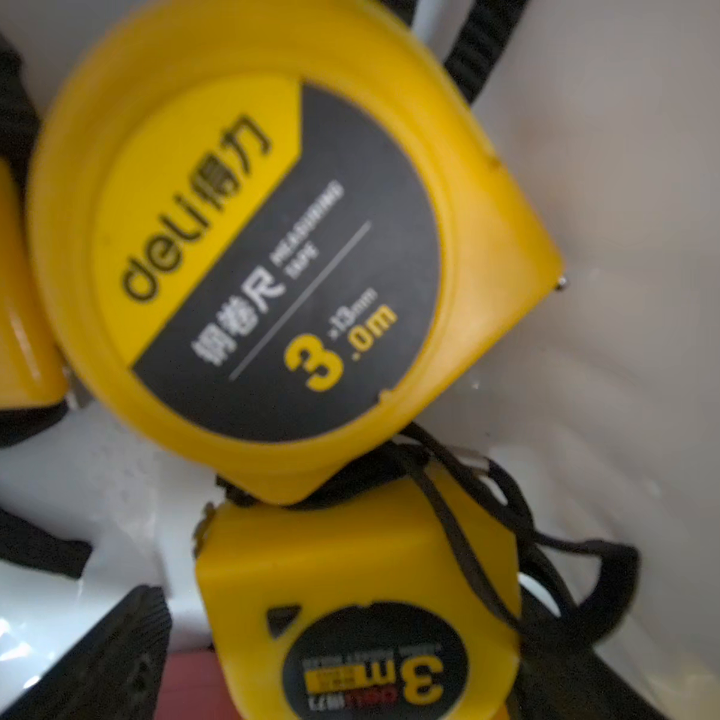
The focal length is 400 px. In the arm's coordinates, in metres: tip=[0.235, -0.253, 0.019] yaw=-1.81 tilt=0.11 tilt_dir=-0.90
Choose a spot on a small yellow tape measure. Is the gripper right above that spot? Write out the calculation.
Small yellow tape measure: at (359, 624)
Going straight down, the gripper lands at: (329, 604)
Gap right in the picture: about 0.004 m
Gap up in the picture: about 0.018 m, ignoring height (the point only appears below the landing spot because of the viewpoint)
Picture right, in the arm's axes = (cos(yaw), sin(yaw)) = (cos(-1.81), sin(-1.81)) = (-0.237, -0.972)
Picture up, in the arm's axes = (-sin(yaw), cos(yaw)) = (0.972, -0.237)
Move = gap right * picture right + gap up * picture up = 0.004 * (-0.237, -0.972) + 0.018 * (0.972, -0.237) = (0.017, -0.008) m
Target = tip + move = (0.235, -0.253) + (0.017, -0.008) = (0.252, -0.261) m
Length of the move = sqrt(0.017^2 + (-0.008)^2) = 0.019 m
Lined up (within 0.02 m)? 0.019 < 0.02, so yes
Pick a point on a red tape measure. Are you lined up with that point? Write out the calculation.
Red tape measure: at (189, 685)
Going straight down, the gripper lands at: (329, 604)
Gap right in the picture: about -0.035 m
Gap up in the picture: about -0.023 m
Picture right, in the arm's axes = (cos(yaw), sin(yaw)) = (cos(-1.81), sin(-1.81)) = (-0.237, -0.972)
Picture up, in the arm's axes = (-sin(yaw), cos(yaw)) = (0.972, -0.237)
Move = gap right * picture right + gap up * picture up = -0.035 * (-0.237, -0.972) + (-0.023) * (0.972, -0.237) = (-0.014, 0.039) m
Target = tip + move = (0.235, -0.253) + (-0.014, 0.039) = (0.221, -0.214) m
Length of the move = sqrt((-0.014)^2 + 0.039^2) = 0.041 m
Lined up (within 0.02 m)? 0.041 >= 0.02, so no
